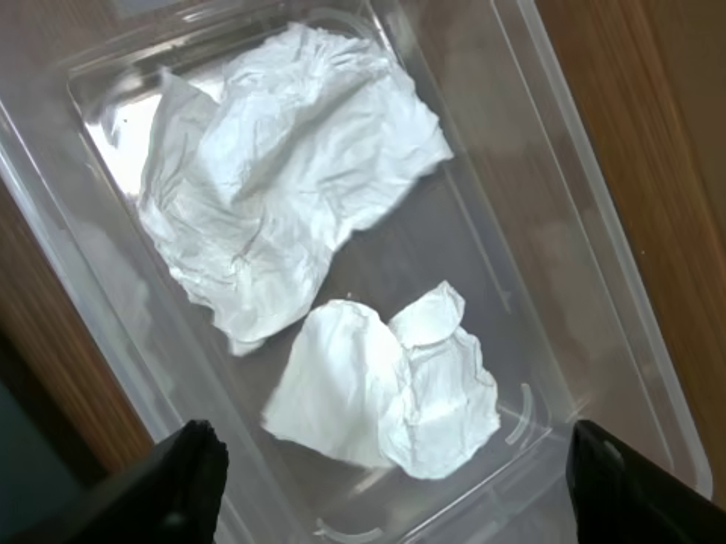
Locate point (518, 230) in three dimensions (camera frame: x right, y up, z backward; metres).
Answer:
(0.088, 0.023, -0.272)

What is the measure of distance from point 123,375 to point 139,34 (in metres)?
0.166

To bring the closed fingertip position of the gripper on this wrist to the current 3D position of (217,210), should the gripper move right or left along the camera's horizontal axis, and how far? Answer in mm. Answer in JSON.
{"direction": "left", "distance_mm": 72}

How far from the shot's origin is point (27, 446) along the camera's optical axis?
234mm

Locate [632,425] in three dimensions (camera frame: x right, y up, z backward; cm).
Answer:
(13.6, -7.8, -23.7)

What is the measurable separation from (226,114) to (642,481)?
221 mm

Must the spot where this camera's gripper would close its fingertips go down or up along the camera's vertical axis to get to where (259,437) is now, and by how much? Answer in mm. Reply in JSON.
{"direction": "down", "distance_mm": 51}

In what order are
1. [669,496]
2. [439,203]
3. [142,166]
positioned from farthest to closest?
[439,203] > [142,166] > [669,496]

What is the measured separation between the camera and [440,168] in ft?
0.924

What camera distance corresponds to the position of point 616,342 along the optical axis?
22.5 centimetres

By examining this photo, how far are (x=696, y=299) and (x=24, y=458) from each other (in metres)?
0.419

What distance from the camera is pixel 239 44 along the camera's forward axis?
25.4 cm

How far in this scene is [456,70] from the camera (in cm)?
24.9

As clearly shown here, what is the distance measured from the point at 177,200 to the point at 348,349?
10.8cm

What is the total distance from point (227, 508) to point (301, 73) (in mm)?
225

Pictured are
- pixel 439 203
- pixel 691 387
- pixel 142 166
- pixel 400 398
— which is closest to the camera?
pixel 142 166

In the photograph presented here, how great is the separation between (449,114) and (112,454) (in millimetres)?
247

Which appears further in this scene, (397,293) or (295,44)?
(397,293)

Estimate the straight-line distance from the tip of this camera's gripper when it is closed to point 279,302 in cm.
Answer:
15.9

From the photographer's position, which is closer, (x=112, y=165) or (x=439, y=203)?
(x=112, y=165)

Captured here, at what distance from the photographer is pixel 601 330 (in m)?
0.235

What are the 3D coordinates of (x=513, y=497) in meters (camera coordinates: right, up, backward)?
(0.091, -0.137, -0.290)

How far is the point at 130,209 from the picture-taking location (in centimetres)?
24.4

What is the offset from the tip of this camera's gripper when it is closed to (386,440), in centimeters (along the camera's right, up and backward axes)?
(0.7, -5.5, -16.3)

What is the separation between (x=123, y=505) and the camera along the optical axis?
0.216ft

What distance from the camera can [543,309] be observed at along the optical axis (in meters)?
0.287

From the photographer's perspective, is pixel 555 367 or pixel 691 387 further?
pixel 691 387
